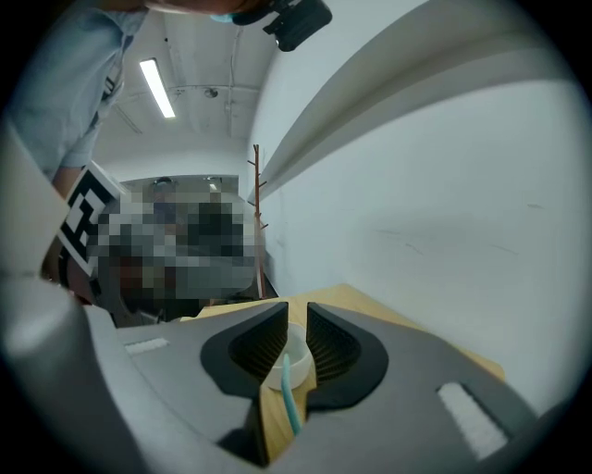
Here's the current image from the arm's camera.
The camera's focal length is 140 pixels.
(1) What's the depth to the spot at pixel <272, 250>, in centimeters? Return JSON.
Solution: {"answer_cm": 163.5}
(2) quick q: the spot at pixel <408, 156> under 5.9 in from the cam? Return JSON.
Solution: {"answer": false}
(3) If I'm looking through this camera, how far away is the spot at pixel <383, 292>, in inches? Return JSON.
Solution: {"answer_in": 15.5}
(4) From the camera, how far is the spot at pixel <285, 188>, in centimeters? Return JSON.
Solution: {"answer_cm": 112.3}
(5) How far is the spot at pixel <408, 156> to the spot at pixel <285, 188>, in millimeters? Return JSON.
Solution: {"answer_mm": 942}
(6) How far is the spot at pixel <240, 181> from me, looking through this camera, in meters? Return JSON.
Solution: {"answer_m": 3.020}
